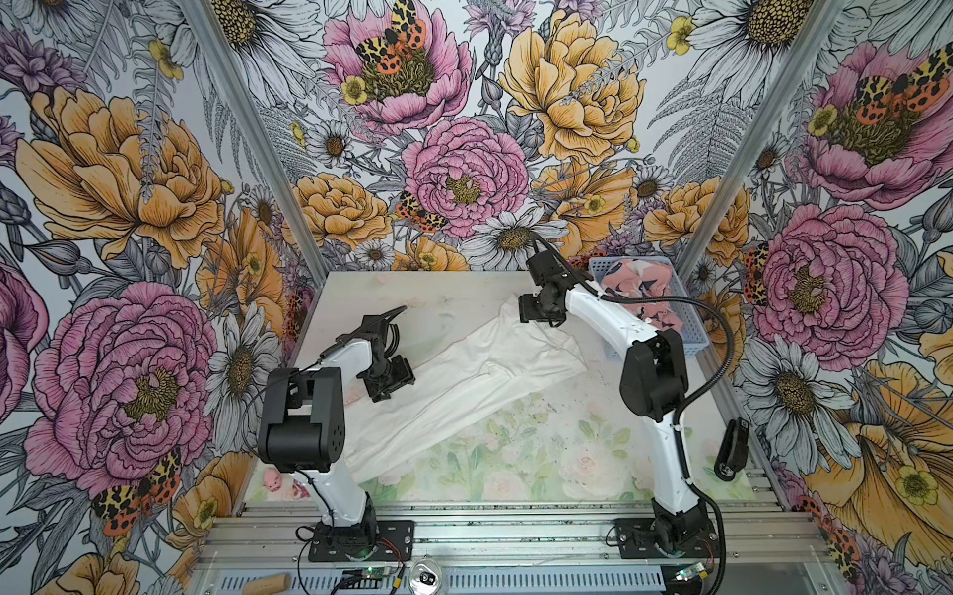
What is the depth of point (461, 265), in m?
1.26
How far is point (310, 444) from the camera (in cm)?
48.7
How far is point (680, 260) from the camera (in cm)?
124.2
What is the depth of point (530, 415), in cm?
92.9
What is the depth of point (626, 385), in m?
0.62
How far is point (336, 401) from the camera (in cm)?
50.7
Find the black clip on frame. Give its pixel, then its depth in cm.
(731, 458), 81.5 cm
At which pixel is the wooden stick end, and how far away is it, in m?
(281, 580), 0.692 m
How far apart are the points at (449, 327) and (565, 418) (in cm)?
41.1
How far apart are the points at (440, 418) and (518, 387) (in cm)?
21.4
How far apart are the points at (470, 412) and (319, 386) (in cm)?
47.9
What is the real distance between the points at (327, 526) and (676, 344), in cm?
64.6
